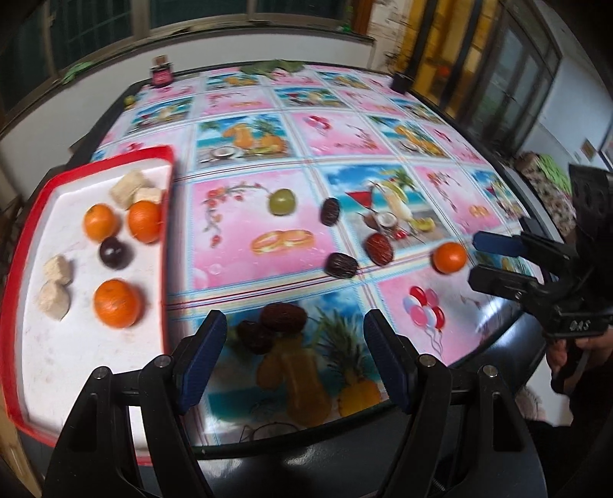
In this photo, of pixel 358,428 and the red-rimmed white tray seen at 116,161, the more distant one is the red-rimmed white tray seen at 116,161.
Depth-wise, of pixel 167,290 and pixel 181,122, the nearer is pixel 167,290.
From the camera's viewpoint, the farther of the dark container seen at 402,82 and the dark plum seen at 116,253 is the dark container.
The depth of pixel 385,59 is 1145 millimetres.
